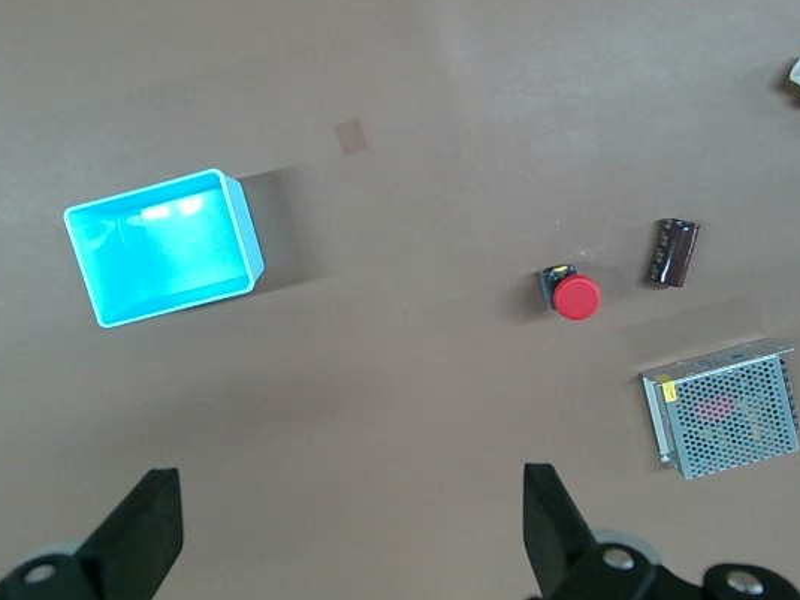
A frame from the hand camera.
the red button seen at (577, 298) side relative to gripper (left/right): right
sensor-to-red button seen at (577, 298) distance: 0.488 meters
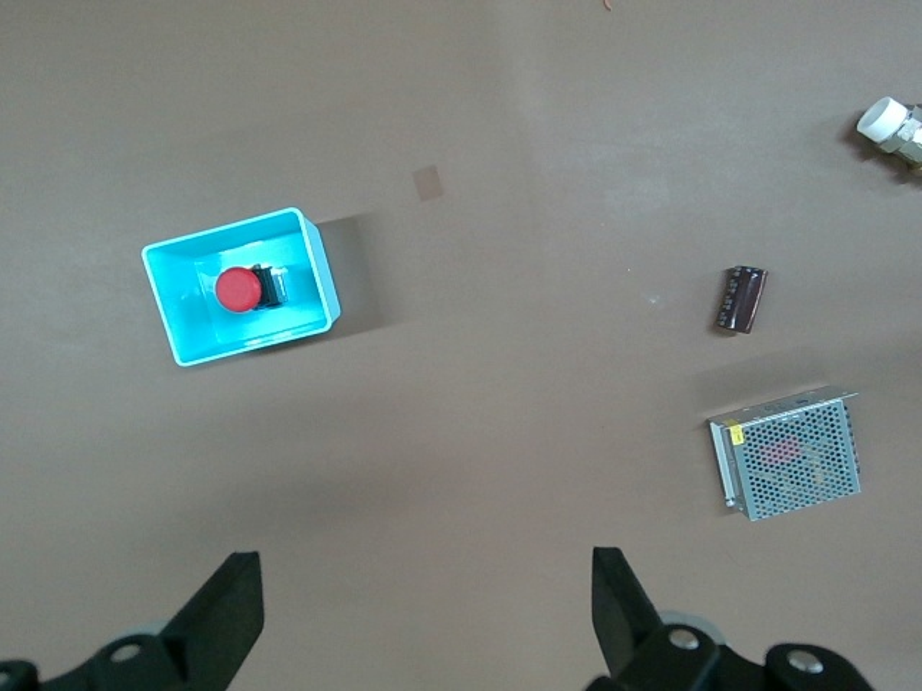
the red button seen at (238, 288) side relative to gripper (left/right): left
sensor-to-red button seen at (238, 288) distance: 0.471 meters
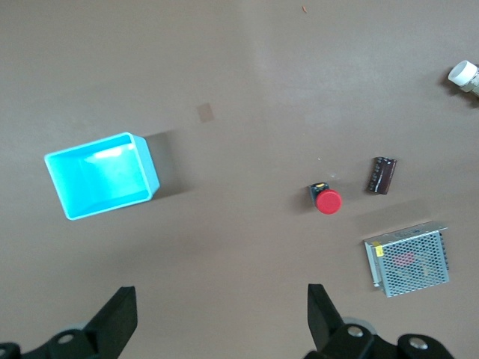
the red cap seen at (328, 200) side relative to gripper (left/right): right
sensor-to-red cap seen at (328, 200) distance: 0.443 meters
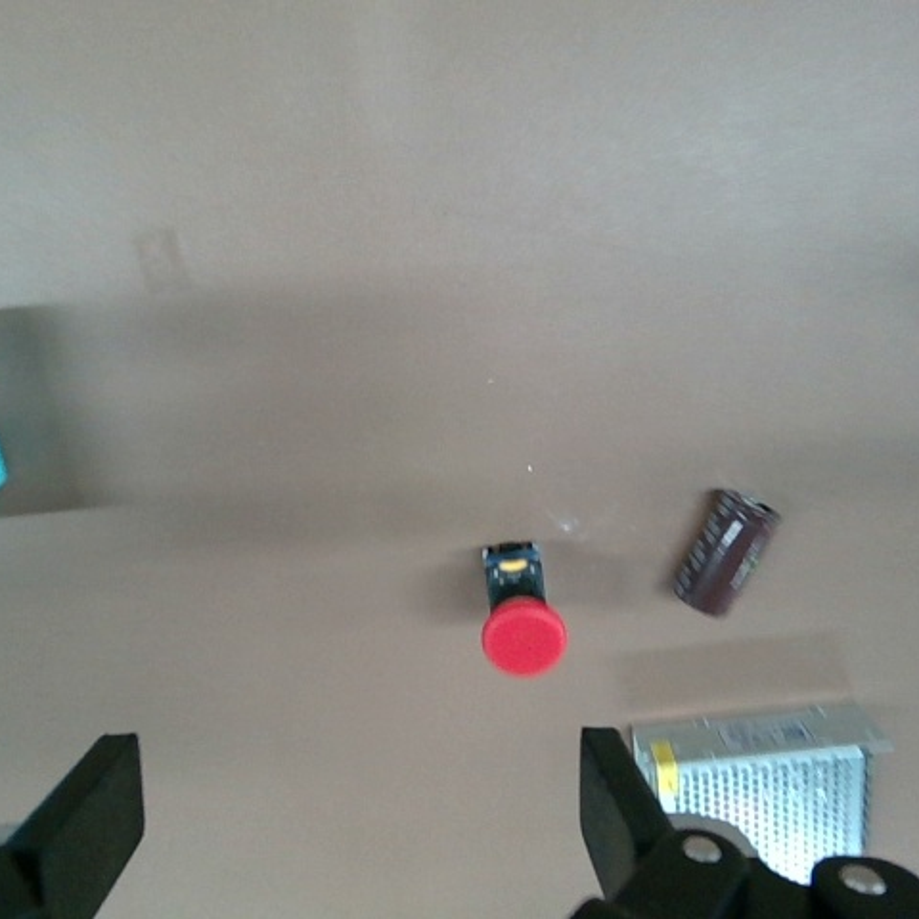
the red cap seen at (523, 632) side relative to gripper (left/right): right
sensor-to-red cap seen at (523, 632) distance: 0.339 meters
